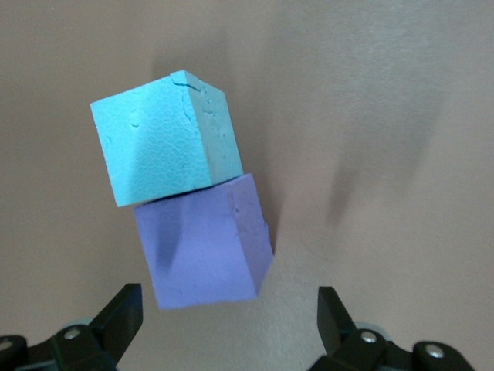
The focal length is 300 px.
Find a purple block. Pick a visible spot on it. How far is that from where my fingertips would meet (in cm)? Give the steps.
Where the fingertips would meet: at (230, 302), depth ≈ 16.4 cm
Purple block: at (204, 237), depth ≈ 16.2 cm
Ahead = object depth - fingertip depth = 16.2 - 16.4 = -0.2 cm
Right of the fingertips ≈ -1.4 cm
Down from the fingertips ≈ -3.6 cm
Distance = √(ahead² + right² + down²) = √((-0.2)² + (-1.4)² + (-3.6)²) = 3.9 cm
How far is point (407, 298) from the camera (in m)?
0.20
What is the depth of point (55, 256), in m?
0.26
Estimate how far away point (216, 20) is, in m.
0.20
